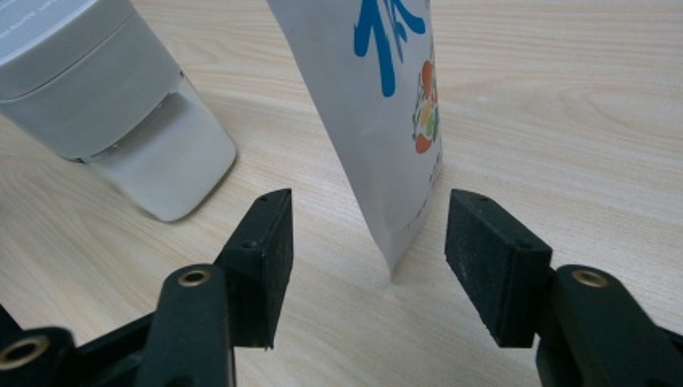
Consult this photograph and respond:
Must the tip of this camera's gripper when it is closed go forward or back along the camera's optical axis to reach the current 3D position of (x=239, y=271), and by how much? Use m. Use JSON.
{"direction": "back", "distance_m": 0.040}

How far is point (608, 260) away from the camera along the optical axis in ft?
0.47

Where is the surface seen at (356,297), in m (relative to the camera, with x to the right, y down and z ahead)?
(0.007, 0.048, 0.161)

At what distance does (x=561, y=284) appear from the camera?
0.214 feet

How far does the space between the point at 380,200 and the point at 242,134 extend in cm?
16.3

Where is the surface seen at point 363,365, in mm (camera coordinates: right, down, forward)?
(9, 71, 144)

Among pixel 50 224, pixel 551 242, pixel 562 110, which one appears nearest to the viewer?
pixel 551 242

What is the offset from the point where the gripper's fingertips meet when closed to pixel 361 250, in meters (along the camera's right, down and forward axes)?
(0.001, 0.022, 0.062)

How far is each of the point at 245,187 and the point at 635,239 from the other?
19.8cm

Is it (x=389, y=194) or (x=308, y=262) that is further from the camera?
(x=308, y=262)

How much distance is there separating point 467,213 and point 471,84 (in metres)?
0.16

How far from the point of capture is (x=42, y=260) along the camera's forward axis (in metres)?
0.23

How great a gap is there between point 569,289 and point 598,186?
0.13 meters

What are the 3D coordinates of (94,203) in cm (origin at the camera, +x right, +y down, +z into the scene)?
(-17.6, 0.8, 24.8)

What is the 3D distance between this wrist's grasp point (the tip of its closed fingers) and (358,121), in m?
0.04

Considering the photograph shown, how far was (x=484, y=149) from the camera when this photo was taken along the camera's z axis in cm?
18.9

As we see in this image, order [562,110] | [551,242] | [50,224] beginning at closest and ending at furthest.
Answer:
[551,242], [562,110], [50,224]

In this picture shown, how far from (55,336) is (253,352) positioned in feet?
0.37

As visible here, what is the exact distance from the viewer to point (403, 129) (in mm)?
108

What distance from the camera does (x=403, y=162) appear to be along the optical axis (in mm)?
117

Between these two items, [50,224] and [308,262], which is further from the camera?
[50,224]

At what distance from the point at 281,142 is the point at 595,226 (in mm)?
178

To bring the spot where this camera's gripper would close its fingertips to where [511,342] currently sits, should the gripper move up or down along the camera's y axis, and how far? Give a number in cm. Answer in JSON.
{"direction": "down", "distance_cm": 2.6}

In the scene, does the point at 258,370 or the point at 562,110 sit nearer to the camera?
the point at 258,370

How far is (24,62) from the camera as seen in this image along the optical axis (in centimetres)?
13.3

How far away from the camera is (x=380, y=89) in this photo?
9.0 centimetres

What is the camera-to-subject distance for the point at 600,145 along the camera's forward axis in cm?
17.3
